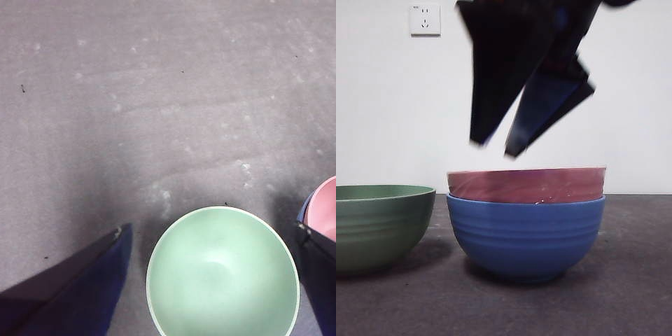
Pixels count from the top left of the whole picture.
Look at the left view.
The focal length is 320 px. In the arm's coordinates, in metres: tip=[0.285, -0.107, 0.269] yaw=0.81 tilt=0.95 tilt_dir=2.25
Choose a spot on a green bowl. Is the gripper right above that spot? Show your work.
Green bowl: at (220, 272)
Where the gripper would land: (174, 316)
Offset right in the image ≈ 0.055 m
Offset up in the image ≈ 0.054 m
Image right, in the arm's axes = (cos(yaw), sin(yaw)) = (cos(0.81), sin(0.81)) = (0.689, 0.724)
Image up, in the arm's axes = (-sin(yaw), cos(yaw)) = (-0.724, 0.689)
Move = offset right × image right + offset up × image up = 0.055 × (0.689, 0.724) + 0.054 × (-0.724, 0.689) = (-0.001, 0.077) m
Target = tip + move = (0.285, -0.107) + (-0.001, 0.077) = (0.284, -0.030) m
Length of the move = √((-0.001)² + 0.077²) = 0.077 m
Lined up (within 0.02 m)? 0.077 ≥ 0.02, so no
